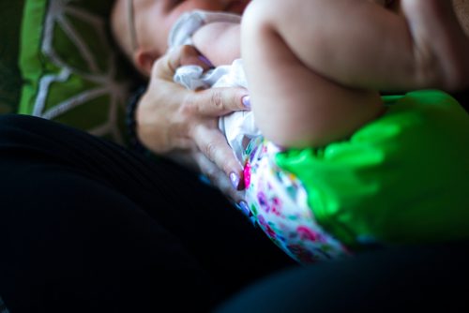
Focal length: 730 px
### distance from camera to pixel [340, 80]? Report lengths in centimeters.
47.2 cm.

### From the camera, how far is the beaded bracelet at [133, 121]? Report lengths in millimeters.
759 mm.

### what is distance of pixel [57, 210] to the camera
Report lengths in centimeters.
48.5 cm.

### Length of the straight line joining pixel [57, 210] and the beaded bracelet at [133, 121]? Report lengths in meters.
0.284 m.

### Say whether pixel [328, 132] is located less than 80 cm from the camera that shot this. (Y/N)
Y.

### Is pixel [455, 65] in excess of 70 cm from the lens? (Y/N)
N.

